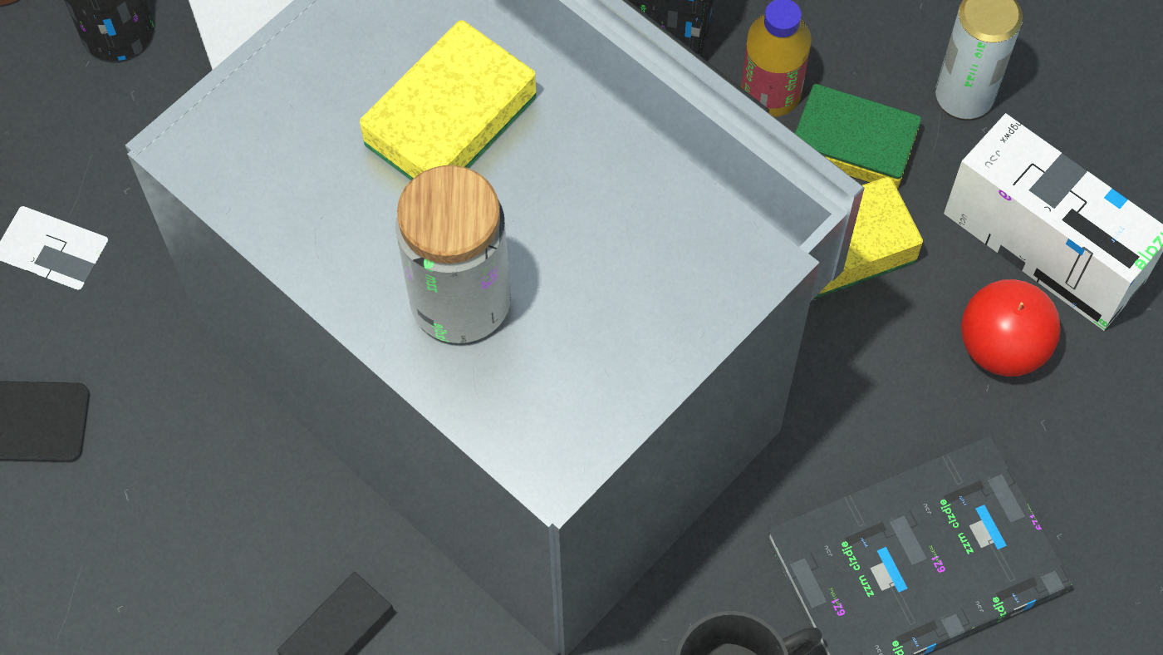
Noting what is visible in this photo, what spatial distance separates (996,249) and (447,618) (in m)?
0.564

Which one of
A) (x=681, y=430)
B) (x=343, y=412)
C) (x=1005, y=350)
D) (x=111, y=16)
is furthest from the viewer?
(x=111, y=16)

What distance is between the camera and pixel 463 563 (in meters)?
1.599

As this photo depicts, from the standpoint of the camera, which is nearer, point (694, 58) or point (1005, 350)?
point (694, 58)

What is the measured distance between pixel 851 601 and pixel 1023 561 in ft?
0.465

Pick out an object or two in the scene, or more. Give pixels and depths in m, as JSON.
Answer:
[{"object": "bottle", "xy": [777, 57], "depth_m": 1.716}, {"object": "can", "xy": [978, 56], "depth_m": 1.700}]

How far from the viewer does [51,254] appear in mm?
1744

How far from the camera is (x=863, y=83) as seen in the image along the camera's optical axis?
1812mm

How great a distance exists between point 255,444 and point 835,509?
477mm

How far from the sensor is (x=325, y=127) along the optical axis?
143.4cm

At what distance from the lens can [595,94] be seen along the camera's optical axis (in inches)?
56.85

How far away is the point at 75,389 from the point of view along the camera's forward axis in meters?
1.684

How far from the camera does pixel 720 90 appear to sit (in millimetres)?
1461

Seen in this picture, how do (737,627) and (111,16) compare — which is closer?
(737,627)

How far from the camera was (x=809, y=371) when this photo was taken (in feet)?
5.567

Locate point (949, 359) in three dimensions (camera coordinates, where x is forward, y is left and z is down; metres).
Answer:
(1.701, -0.308, 0.027)

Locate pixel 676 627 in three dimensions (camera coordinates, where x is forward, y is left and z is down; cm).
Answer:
(160.7, -7.5, 23.7)

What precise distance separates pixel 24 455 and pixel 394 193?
455 millimetres
